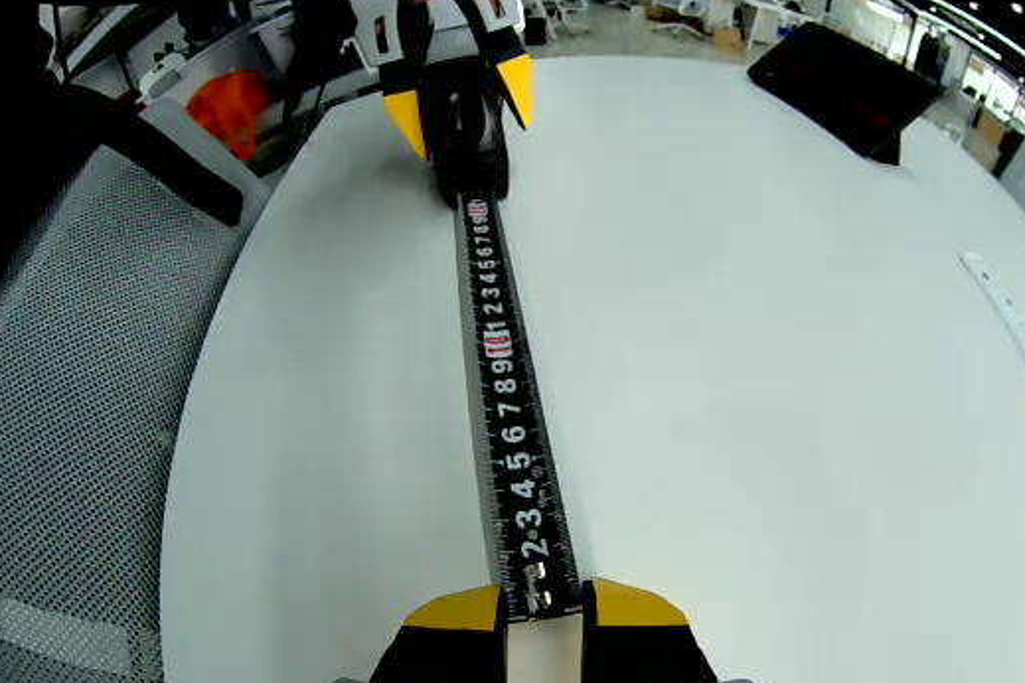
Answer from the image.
true width of the tape measure @ column 538, row 577 = 2.5 cm
the tape measure @ column 538, row 577 depth (from camera) = 11.5 cm
